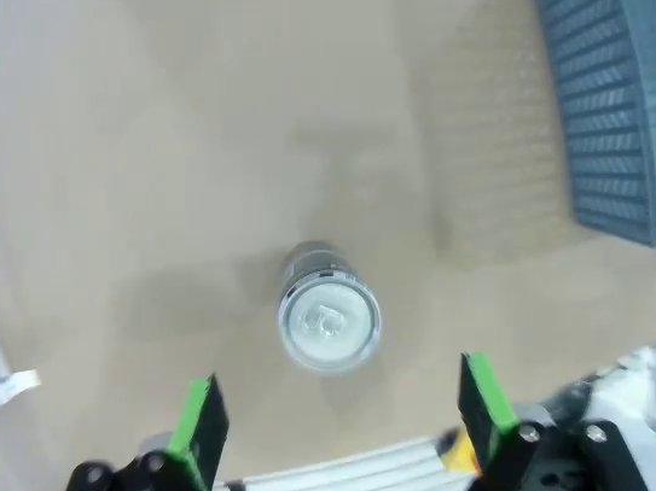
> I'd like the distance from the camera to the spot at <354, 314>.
around 22.2 cm
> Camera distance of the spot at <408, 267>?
around 36.8 cm
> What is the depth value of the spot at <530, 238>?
around 37.5 cm
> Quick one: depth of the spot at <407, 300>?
around 37.3 cm
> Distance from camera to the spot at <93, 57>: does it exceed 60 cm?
no
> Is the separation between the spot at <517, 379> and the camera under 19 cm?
no
